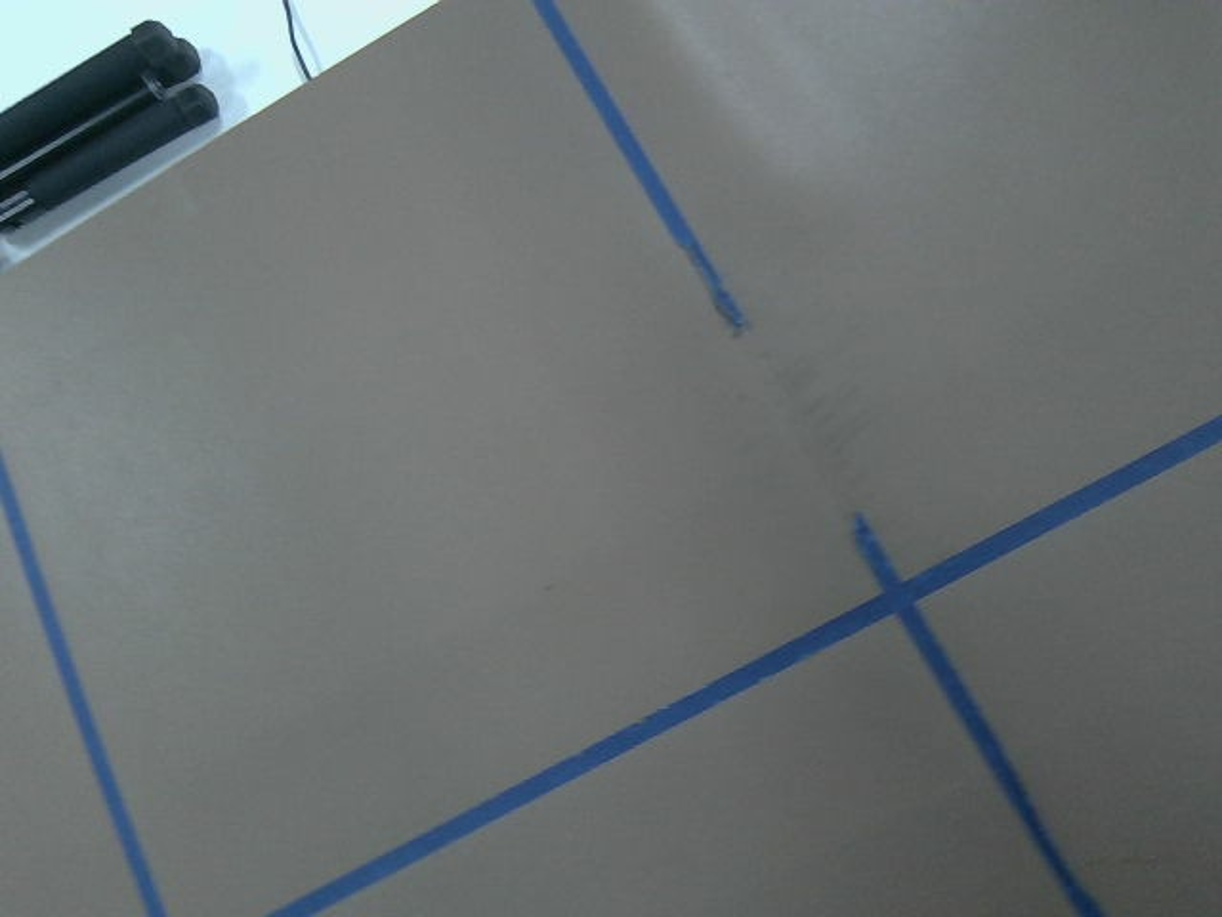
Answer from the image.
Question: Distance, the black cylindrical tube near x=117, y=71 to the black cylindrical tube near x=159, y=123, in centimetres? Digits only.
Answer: 3.9

